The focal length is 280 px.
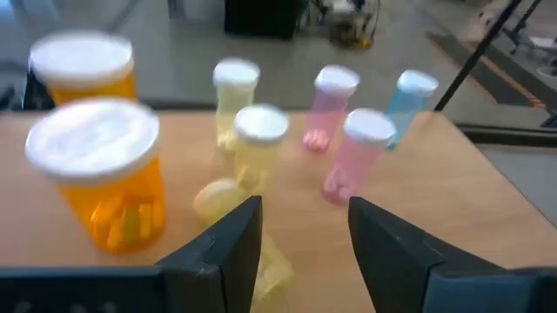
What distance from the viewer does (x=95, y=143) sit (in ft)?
0.372

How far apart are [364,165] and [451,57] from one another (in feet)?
10.946

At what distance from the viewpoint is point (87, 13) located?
2155 millimetres

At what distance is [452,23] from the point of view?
352.1cm

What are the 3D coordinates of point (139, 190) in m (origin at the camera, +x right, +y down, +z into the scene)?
(-0.066, 0.015, 0.132)

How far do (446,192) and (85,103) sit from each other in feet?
0.829

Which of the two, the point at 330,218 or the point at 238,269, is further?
the point at 330,218

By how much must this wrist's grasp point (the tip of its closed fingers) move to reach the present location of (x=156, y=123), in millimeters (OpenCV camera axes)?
(-67, -35, 18)

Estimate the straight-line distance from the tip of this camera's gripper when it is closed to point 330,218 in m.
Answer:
0.087

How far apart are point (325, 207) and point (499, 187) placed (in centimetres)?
16.9

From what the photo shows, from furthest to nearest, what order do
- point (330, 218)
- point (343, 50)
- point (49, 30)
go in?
point (343, 50) > point (49, 30) > point (330, 218)

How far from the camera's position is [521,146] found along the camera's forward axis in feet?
1.267

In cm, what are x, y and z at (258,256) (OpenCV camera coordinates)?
(-0.8, 3.3, 9.4)

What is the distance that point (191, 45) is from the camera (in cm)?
210.4

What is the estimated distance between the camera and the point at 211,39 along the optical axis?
2.220 metres

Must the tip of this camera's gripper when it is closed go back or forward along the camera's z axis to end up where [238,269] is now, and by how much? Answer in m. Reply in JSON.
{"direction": "back", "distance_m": 0.040}

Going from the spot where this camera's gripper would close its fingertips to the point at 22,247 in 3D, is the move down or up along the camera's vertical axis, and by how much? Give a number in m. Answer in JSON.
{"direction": "down", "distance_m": 0.027}

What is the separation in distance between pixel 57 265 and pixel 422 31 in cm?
385.5

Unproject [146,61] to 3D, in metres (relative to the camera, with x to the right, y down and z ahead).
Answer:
(-0.886, -0.649, 1.851)

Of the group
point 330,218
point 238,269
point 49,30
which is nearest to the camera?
point 238,269

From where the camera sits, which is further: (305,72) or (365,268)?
(305,72)

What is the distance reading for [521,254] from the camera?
0.200m

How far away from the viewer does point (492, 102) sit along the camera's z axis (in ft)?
7.673

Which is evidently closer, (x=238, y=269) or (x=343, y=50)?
(x=238, y=269)

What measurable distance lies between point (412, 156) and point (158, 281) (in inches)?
10.17

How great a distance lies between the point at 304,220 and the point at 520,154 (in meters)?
0.362

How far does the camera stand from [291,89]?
1937 millimetres
